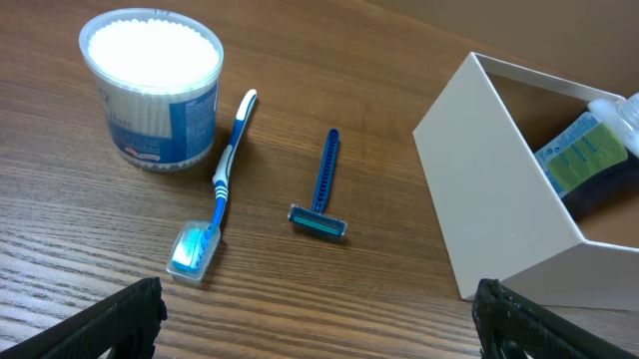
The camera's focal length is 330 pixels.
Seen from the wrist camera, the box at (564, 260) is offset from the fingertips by 14.2 centimetres to the right.
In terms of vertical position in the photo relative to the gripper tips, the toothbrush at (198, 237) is further up.
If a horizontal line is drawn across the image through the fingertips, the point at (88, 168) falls above it.
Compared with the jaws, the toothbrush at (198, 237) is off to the left.
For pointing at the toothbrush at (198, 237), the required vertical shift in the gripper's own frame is down.
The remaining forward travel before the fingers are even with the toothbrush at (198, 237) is 9.6 centimetres.
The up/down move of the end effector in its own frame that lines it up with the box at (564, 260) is 5.2 centimetres down.
